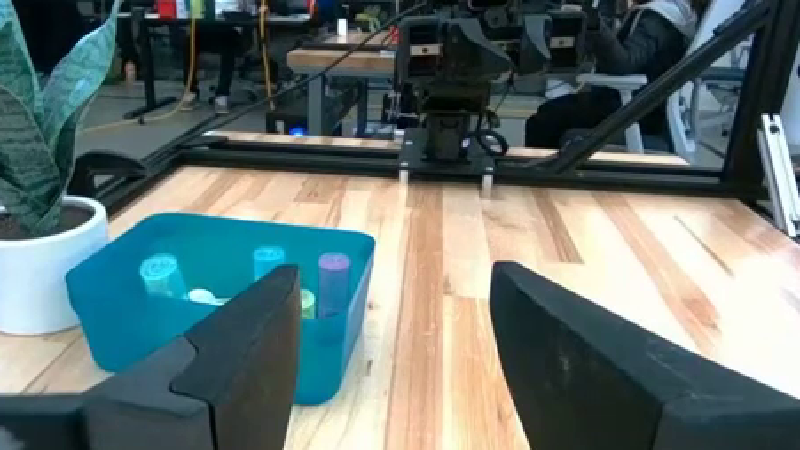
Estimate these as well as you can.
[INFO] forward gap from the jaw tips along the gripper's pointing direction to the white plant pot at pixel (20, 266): 9.9 inches
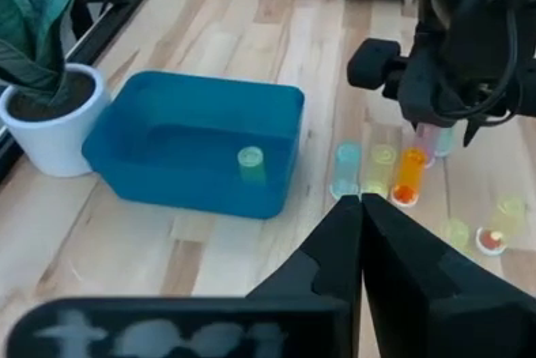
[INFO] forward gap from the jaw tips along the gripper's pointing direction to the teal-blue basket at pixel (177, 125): 14.5 inches
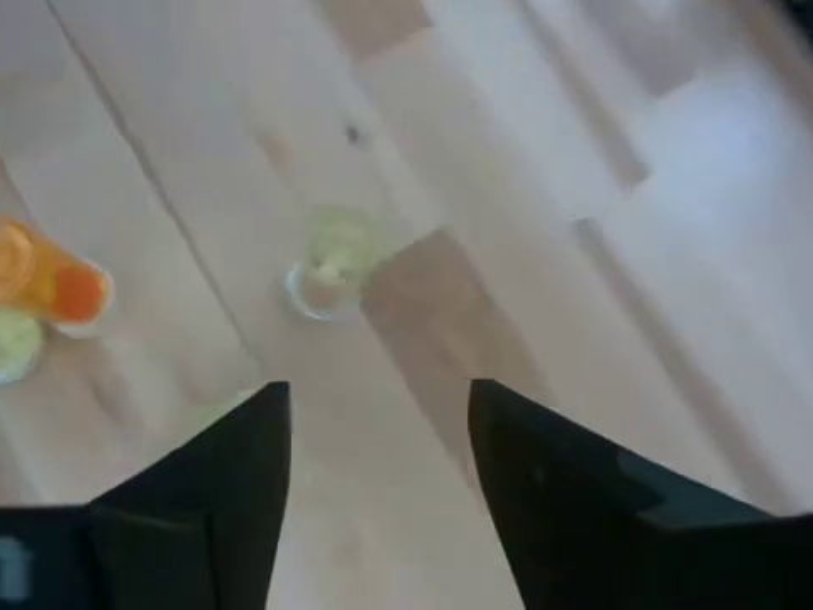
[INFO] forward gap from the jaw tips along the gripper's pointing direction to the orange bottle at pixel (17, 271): 1.5 inches
